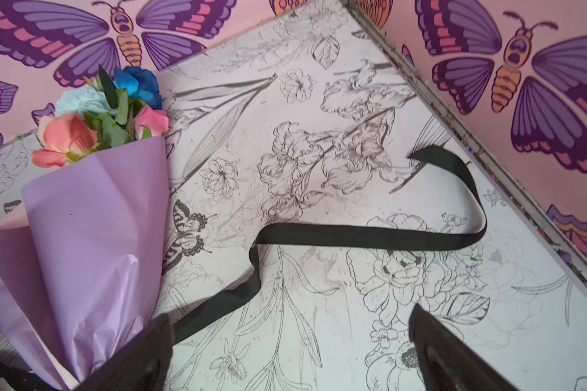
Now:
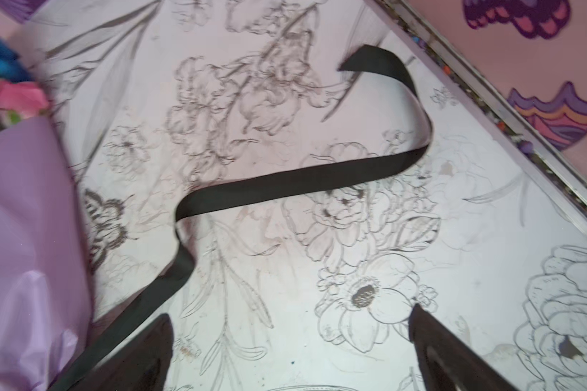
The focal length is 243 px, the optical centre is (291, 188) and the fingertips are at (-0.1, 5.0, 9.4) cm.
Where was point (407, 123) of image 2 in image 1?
[462, 211]
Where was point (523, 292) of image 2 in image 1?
[571, 390]
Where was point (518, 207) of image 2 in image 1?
[564, 306]
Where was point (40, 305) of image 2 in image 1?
[126, 288]
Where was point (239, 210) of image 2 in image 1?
[307, 248]
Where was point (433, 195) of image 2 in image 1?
[484, 277]
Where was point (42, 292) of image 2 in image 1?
[132, 276]
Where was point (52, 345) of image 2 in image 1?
[125, 327]
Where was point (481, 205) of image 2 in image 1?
[528, 296]
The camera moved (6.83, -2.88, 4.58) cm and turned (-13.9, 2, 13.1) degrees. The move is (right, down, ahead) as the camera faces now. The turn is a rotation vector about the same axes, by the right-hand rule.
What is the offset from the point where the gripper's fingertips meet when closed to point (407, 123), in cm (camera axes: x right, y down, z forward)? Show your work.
In image 1: (462, 211)
Lens distortion: small
Without the rotation = (462, 211) rotated by (13.9, -2, -13.1) degrees = (448, 114)
Disparity in x = 448 - 407 = 41 px
Pixels from centre = 448 - 291 = 157 px
Depth = (focal length * move right - pixels from centre * move ahead) / disparity = (243 * 6.83 - 157 * 4.58) / 41 = (1659.69 - 719.06) / 41 = 940.63 / 41 = 22.9 cm
Right of the camera ~ 11.0 cm
Down from the camera ~ -5.8 cm
Offset = (right, down, depth) - fingertips = (11.0, -5.8, 22.9) - (-0.1, 5.0, 9.4) = (11.1, -10.8, 13.5) cm
Is that point where the fingertips would close? no
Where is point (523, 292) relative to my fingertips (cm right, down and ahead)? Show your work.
In image 1: (571, 390)
Lens distortion: small, but non-square pixels can throw off triangulation
Depth ~ 19.6 cm
Right of the camera ~ 18.8 cm
Down from the camera ~ 7.8 cm
Offset = (right, down, depth) - fingertips = (18.8, 7.8, 19.6) - (-0.1, 5.0, 9.4) = (18.9, 2.8, 10.2) cm
Is that point where the fingertips would close? no
